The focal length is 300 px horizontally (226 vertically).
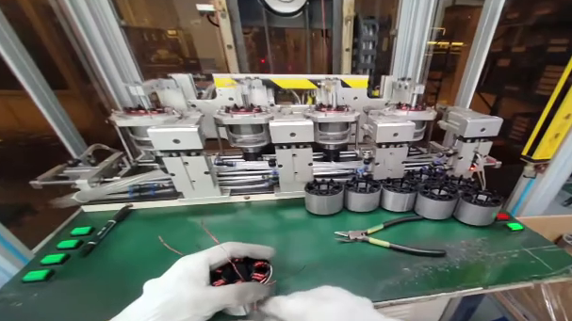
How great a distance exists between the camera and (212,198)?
1.730ft

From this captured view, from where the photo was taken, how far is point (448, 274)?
0.311m

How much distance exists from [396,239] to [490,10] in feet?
2.328

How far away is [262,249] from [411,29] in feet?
3.511

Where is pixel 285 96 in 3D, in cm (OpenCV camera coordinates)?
(0.6, -18.9, 74.6)

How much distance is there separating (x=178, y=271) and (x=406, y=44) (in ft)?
3.671

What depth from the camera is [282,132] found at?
0.445 m

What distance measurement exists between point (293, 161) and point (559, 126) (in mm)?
414

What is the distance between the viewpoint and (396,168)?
48.2 cm

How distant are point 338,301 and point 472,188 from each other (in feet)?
1.178

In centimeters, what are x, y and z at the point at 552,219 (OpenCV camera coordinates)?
(54.2, 15.3, 49.6)

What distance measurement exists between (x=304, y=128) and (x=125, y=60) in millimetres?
817

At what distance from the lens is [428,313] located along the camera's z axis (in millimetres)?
666

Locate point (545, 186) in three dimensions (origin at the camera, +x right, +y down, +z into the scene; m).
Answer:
(0.464, 0.055, 0.452)

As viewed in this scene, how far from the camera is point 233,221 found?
0.545 metres

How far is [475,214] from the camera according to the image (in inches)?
15.96

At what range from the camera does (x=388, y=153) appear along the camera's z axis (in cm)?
46.9

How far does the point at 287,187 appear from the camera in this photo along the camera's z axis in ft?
1.664
